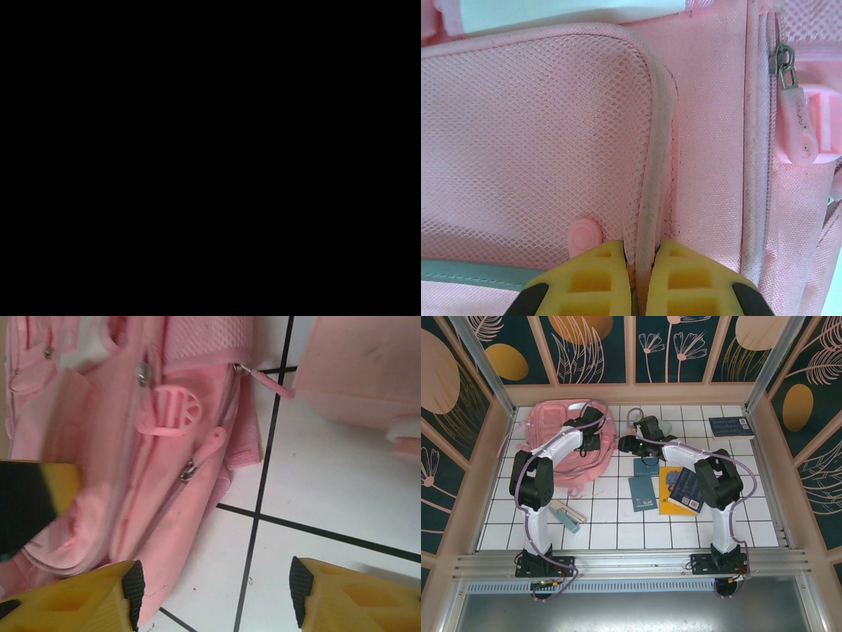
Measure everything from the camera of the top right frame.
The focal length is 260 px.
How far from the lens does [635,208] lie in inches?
3.12

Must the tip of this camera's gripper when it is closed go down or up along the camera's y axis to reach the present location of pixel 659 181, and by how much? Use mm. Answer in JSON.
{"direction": "up", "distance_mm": 27}

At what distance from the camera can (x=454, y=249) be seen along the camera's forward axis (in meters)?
0.109

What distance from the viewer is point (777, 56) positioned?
10.3cm

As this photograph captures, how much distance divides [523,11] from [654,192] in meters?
0.093

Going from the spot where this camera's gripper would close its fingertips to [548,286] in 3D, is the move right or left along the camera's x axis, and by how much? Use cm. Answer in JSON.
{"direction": "left", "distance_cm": 2.1}

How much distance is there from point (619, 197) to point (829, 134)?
0.296 feet

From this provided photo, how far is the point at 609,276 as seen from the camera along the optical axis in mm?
70

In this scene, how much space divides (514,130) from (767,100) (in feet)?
0.328

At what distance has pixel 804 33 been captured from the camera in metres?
0.105

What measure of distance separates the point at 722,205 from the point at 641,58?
0.065 meters

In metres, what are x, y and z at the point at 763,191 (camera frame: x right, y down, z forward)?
(0.054, 0.013, 0.104)

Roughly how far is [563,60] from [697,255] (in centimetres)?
8.0

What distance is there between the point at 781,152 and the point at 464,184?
0.129 meters

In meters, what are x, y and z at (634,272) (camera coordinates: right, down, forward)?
(0.001, 0.033, 0.075)

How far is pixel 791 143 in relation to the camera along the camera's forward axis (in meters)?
0.104

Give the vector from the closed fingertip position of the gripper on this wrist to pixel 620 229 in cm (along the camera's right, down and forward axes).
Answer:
(-0.5, -0.9, 0.0)

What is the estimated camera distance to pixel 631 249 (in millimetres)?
80

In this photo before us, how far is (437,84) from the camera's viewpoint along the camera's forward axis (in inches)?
4.05

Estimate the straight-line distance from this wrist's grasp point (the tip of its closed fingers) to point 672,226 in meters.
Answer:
0.017

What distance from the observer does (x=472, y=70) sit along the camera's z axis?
0.101 m

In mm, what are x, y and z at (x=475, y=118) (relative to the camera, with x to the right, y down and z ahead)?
(-61, -16, 102)
